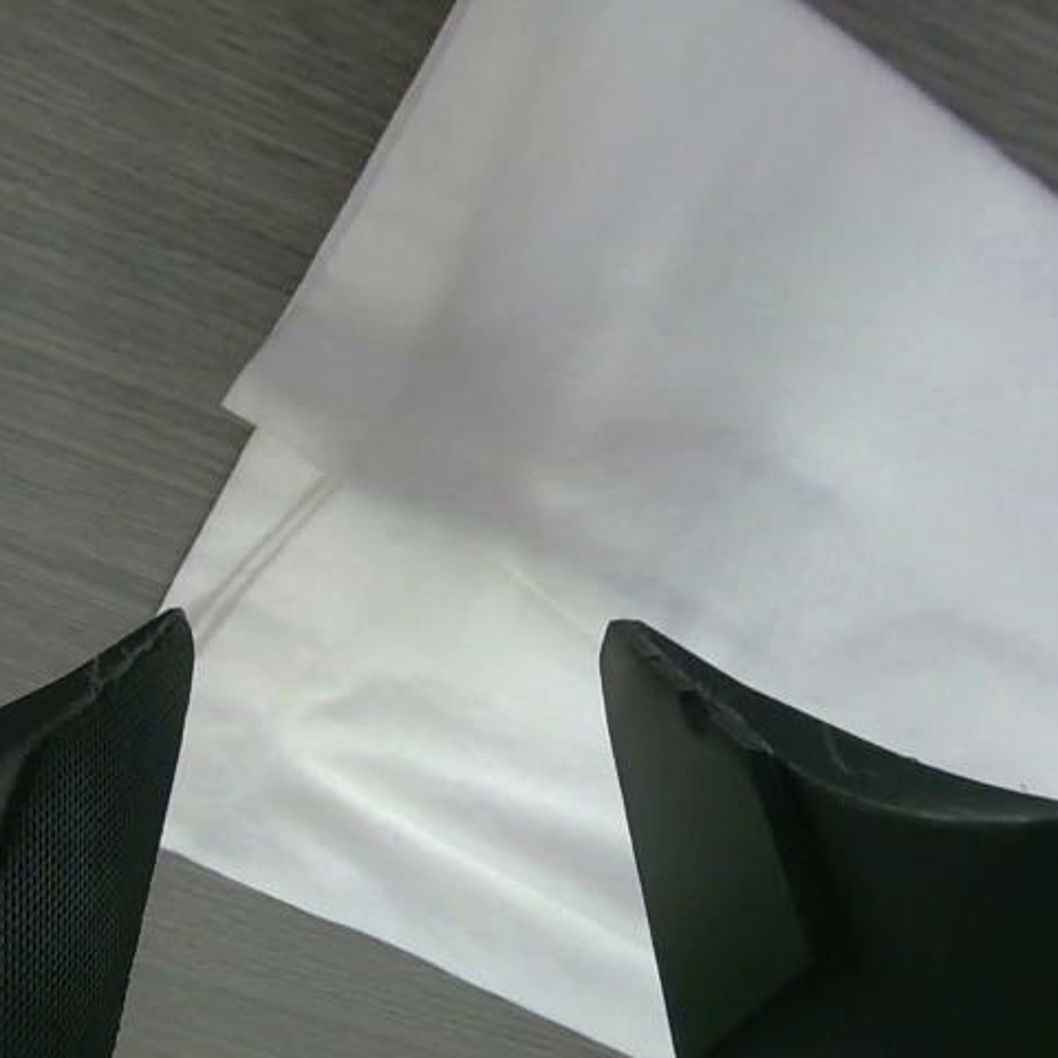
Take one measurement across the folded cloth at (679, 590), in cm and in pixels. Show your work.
Real size ≈ 25.9 cm
Opposite edges: (498, 995), (907, 82)
Apparent size = √((907 − 498)² + (995 − 82)²) = 1000 px
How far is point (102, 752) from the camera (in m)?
0.10
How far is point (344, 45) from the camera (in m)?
0.17
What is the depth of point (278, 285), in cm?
18.5
